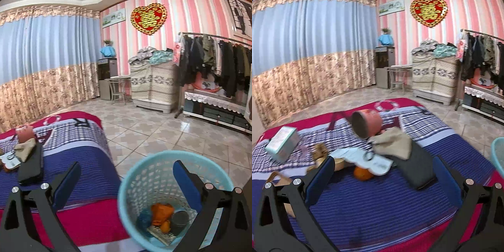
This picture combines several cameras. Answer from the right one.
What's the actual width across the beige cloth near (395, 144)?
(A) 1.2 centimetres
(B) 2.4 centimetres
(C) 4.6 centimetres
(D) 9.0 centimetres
(D)
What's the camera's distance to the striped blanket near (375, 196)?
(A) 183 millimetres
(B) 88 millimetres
(A)
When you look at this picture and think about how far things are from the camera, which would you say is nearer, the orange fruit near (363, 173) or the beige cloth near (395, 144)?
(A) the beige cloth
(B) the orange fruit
(B)
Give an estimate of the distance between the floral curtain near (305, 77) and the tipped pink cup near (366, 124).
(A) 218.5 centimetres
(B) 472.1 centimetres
(A)
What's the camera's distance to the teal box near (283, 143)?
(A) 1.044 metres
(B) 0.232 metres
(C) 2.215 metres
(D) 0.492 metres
(B)
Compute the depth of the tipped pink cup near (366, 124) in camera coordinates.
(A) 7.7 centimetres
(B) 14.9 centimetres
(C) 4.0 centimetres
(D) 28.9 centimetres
(D)
